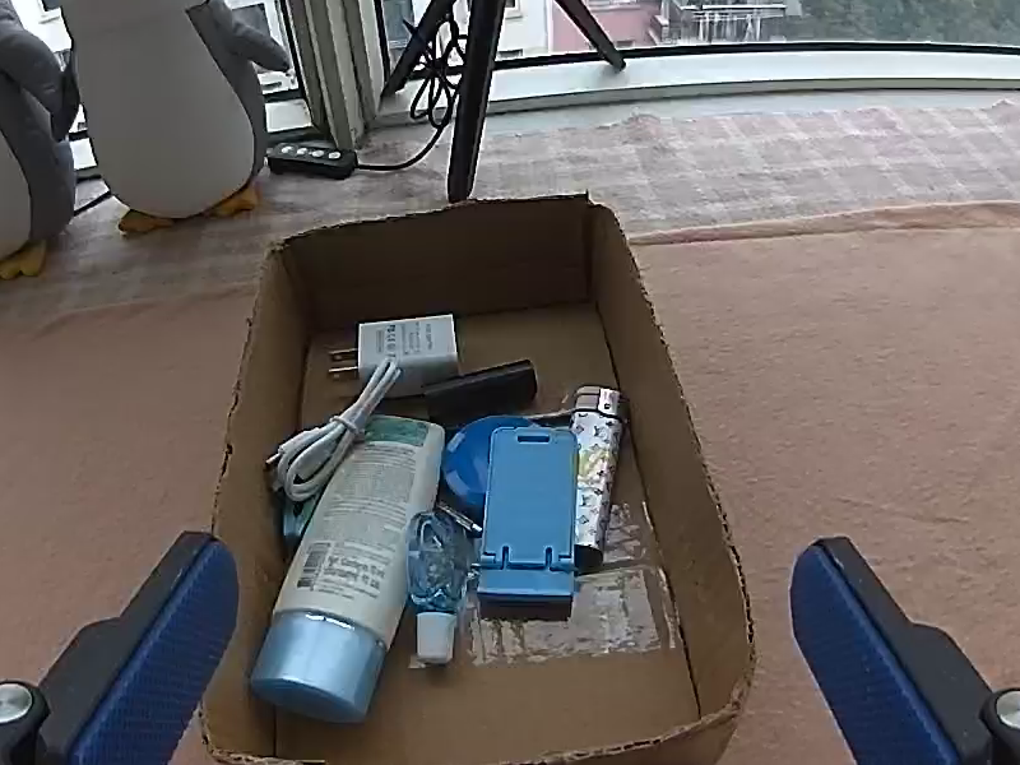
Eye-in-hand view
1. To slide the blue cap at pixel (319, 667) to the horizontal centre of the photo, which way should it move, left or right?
right
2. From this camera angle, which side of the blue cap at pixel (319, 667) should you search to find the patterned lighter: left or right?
right
